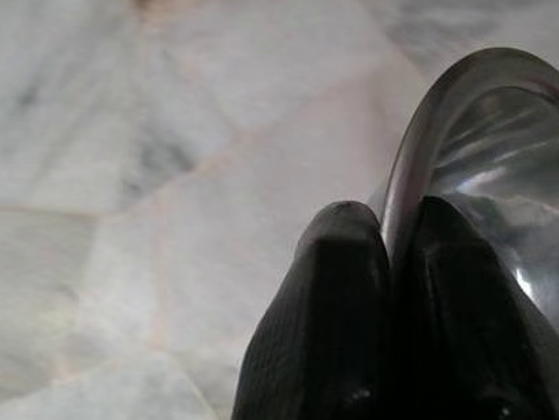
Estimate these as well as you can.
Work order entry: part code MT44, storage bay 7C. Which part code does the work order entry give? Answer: MT44
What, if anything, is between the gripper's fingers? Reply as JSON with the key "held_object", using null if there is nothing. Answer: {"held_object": "rim of a shiny metal bowl"}
Depth to the steel bowl located at (x=547, y=266), please. Answer in millimetres. A rough figure will do. Don't use digits. Answer: one hundred fifty-nine millimetres
Does pixel (x=541, y=329) lie farther from the camera than pixel (x=485, y=149)? (yes/no) Answer: no
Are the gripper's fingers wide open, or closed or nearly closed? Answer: Closed or nearly closed
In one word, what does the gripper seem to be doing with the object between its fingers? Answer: Grasping
